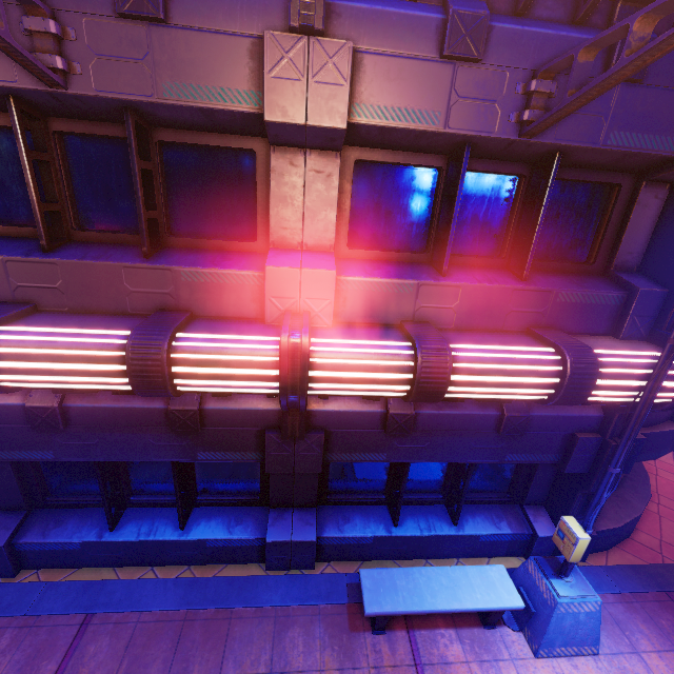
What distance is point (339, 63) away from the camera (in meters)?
3.38

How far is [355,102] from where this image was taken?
363 cm

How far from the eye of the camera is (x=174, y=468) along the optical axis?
5.40 meters

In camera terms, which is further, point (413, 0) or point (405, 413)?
point (405, 413)

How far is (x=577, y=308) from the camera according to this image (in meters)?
4.74

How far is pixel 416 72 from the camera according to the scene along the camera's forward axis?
357 cm

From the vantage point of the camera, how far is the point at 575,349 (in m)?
4.13

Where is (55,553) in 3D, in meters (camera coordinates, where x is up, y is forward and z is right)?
(-3.65, 5.69, -4.75)

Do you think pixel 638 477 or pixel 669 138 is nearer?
pixel 669 138

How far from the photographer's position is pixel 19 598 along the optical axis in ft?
17.6

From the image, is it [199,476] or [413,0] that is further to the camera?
[199,476]

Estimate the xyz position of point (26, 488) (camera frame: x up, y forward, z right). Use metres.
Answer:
(-2.60, 5.80, -5.33)

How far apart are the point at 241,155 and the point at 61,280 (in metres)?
2.69

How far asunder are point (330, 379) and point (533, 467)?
5.06 meters

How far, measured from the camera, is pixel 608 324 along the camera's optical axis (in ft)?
16.0

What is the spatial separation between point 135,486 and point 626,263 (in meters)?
8.92

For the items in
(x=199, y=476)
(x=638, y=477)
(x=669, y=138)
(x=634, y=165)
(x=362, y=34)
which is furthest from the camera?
(x=638, y=477)

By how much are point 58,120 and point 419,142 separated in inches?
167

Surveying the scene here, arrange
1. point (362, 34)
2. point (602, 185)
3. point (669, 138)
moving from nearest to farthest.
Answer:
point (362, 34) < point (669, 138) < point (602, 185)

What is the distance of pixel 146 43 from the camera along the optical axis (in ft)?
10.9

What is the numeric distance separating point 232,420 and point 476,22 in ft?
18.1

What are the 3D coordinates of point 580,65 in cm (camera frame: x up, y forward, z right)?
(247, 307, 222)

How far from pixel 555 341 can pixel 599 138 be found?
2.43 m
